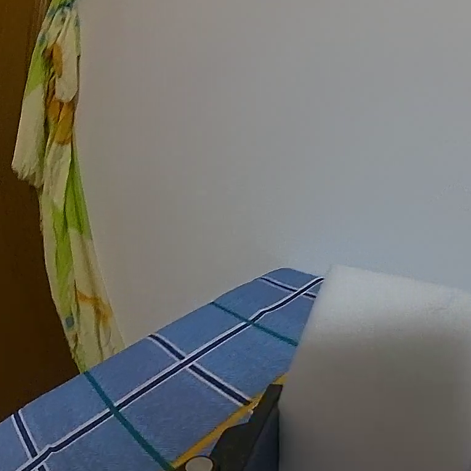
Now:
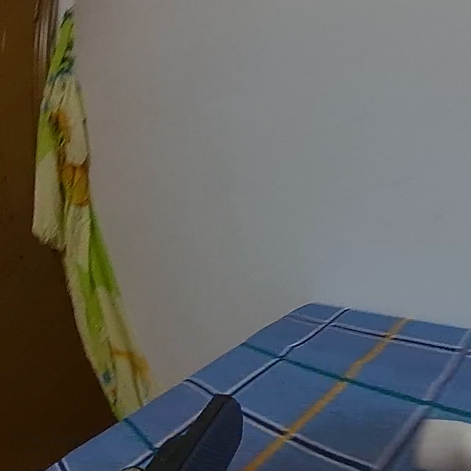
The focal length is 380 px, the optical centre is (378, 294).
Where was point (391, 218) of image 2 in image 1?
[380, 192]
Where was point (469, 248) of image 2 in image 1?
[457, 234]
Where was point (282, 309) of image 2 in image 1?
[255, 271]
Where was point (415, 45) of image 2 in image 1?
[433, 22]
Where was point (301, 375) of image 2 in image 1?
[270, 344]
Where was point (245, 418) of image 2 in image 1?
[208, 383]
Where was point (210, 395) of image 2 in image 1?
[176, 356]
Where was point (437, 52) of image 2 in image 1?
[455, 32]
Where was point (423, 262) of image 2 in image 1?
[407, 242]
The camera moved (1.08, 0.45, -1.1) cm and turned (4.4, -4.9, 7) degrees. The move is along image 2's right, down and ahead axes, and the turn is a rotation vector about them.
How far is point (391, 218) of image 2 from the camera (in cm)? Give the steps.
In image 1: (380, 192)
Lens distortion: small
With the camera's turn undone = (380, 192) rotated by (-4.4, 4.9, -7) degrees = (402, 221)
Disparity in x = 402 - 391 = 11 px
Pixels from centre = 402 - 378 = 24 px
Depth = (focal length * move right - pixels from centre * move ahead) / disparity = (380 * 1.08 - 24 * (-1.1)) / 11 = (410.4 - (-26.4)) / 11 = 436.8 / 11 = 39.7 cm
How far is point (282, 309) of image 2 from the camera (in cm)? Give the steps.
In image 1: (255, 271)
Lens distortion: small
With the camera's turn undone = (255, 271) rotated by (-4.4, 4.9, -7) degrees = (290, 313)
Disparity in x = 290 - 282 = 8 px, too small to triangulate
Estimated depth ≈ 55.4 cm
